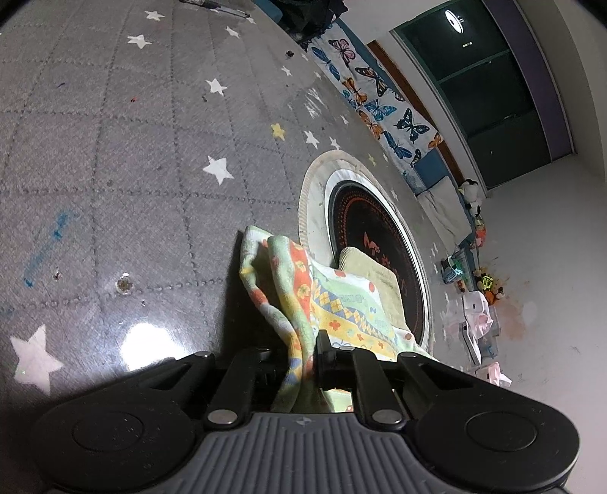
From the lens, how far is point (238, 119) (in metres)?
0.213

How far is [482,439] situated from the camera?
0.045m

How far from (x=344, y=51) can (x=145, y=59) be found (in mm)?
1750

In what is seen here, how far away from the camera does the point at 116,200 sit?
0.381 feet

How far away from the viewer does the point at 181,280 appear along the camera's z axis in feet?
0.438

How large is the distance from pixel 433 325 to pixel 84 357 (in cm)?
44.4

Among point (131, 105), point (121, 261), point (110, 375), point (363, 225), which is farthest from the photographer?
point (363, 225)

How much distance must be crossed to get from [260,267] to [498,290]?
2.390 meters

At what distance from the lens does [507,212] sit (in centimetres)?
234.8

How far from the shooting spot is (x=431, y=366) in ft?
0.283

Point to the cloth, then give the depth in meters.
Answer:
(326,304), 0.176 meters

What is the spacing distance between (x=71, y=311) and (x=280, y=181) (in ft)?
0.605

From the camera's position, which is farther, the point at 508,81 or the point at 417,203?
the point at 508,81

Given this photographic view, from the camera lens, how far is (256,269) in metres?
0.157

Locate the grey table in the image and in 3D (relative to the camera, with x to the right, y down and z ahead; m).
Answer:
(114, 171), at (-0.101, -0.051, 0.118)

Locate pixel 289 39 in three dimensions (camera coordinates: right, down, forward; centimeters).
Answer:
(-3.1, -43.9, 41.4)

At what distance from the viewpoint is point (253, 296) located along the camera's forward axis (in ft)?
0.476

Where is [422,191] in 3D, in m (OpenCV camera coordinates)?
(0.925, -0.595, 2.040)

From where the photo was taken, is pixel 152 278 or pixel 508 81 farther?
pixel 508 81
